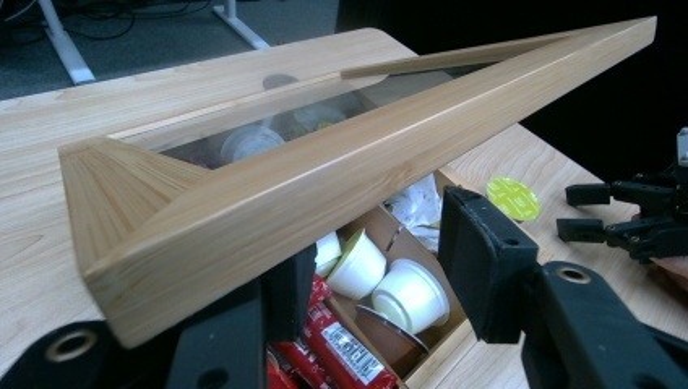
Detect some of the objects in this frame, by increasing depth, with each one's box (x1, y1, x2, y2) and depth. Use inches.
red snack packet: [303, 301, 396, 389], 6.7 in
red snack packet: [273, 339, 333, 389], 7.2 in
clear plastic wrapper: [385, 175, 441, 253], 10.1 in
green round lid: [487, 177, 540, 222], 13.0 in

